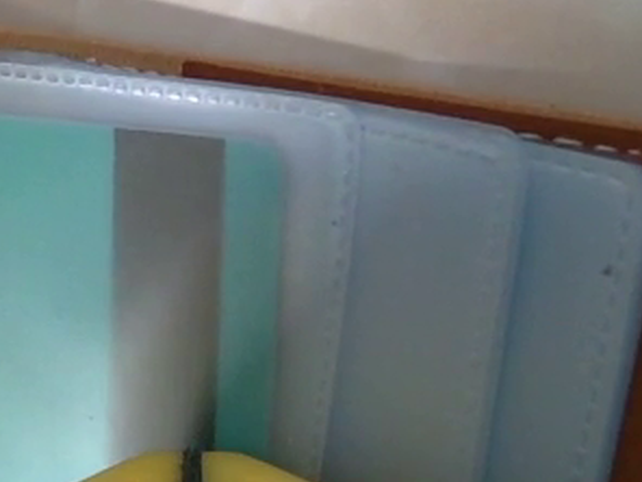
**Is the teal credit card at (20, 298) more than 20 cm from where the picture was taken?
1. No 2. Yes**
1

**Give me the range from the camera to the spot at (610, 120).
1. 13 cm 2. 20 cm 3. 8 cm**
3

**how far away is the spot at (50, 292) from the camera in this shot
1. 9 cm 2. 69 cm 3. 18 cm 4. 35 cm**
1

